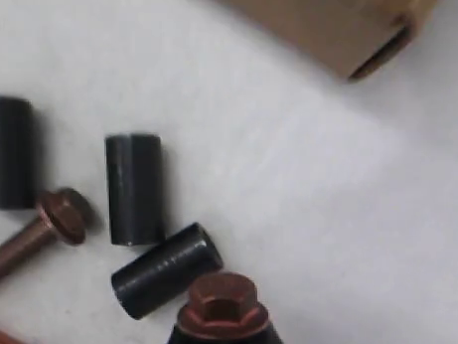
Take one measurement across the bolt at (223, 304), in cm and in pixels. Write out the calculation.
True size ≈ 1.4 cm
Endpoints: (223, 272), (223, 341)
Apparent size = 341 - 272 = 69 px
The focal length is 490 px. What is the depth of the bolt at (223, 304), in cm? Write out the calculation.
Distance from the camera = focal length * true size / apparent size = 490 * 1.4 / 69 = 9.9 cm
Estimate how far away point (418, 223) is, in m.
0.160
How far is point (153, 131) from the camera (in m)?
0.154
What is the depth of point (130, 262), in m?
0.149
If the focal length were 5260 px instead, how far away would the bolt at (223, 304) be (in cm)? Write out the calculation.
Distance from the camera = focal length * true size / apparent size = 5260 * 1.4 / 69 = 106.7 cm
